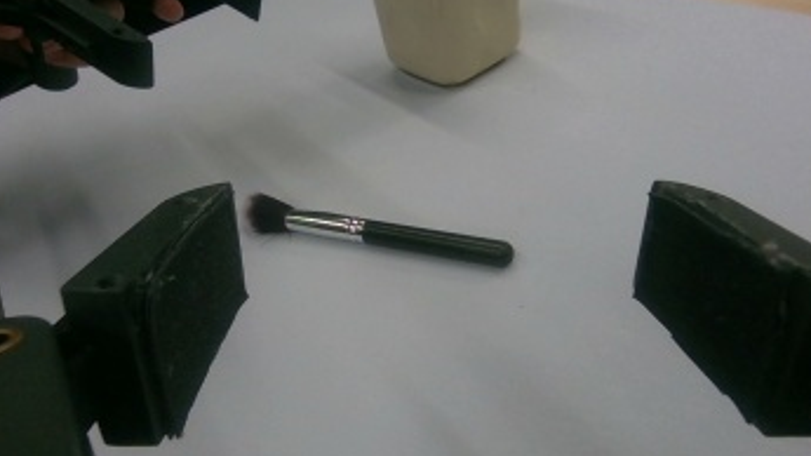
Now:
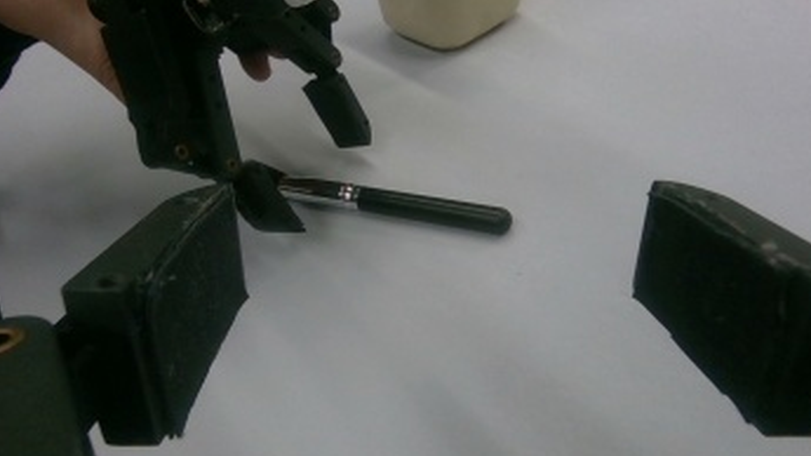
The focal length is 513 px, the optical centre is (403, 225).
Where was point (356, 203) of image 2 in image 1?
[361, 236]
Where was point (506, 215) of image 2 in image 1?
[507, 247]
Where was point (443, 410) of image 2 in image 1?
[446, 443]
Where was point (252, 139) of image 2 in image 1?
[259, 172]
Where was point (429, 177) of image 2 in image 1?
[431, 210]
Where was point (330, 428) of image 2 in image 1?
out of view
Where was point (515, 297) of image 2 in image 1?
[518, 329]
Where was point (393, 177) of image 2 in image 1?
[397, 210]
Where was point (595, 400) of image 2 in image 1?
[598, 434]
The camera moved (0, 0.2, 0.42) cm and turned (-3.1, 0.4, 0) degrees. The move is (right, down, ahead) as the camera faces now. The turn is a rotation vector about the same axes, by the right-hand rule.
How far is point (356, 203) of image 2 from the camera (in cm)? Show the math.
In image 1: (361, 236)
Lens distortion: small
With the camera's turn undone = (361, 236) rotated by (3.1, -0.4, 0) degrees = (357, 208)
Parallax in y = 208 - 203 = 5 px, too small to triangulate
Estimated depth ≈ 25.2 cm
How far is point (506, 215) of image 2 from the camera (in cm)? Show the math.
In image 1: (507, 247)
Lens distortion: small
With the camera's turn undone = (507, 247) rotated by (3.1, -0.4, 0) degrees = (503, 219)
Parallax in y = 219 - 215 = 4 px, too small to triangulate
Estimated depth ≈ 22.7 cm
